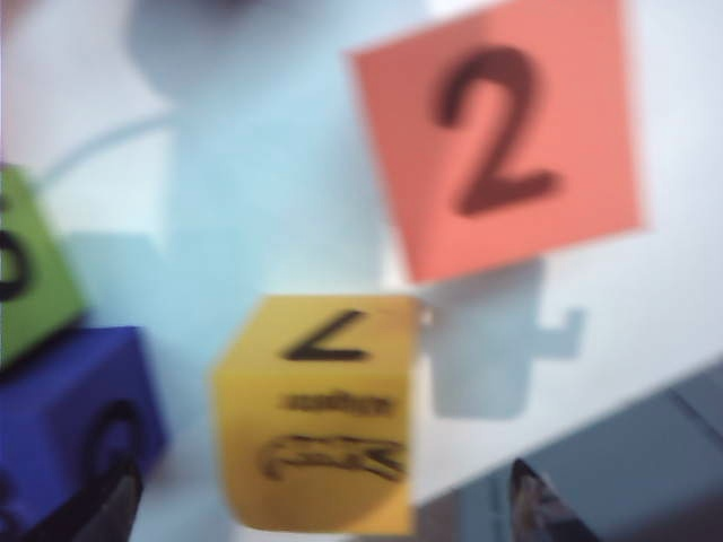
Operator: Is the lime green block at (41,299) located at a straight-line distance of at most 20cm from the gripper's fingertips?
Robot: Yes.
Operator: The lime green block at (41,299) stays put; if you carried the orange block at (498,106) there, would you move it right or left across the image?
Robot: left
Operator: in the photo, does the orange block at (498,106) have to go down or up to get to the lime green block at (41,299)?
Robot: down
Operator: Would getting the lime green block at (41,299) to the orange block at (498,106) involve moving it closer to the camera or farther from the camera?
Robot: closer
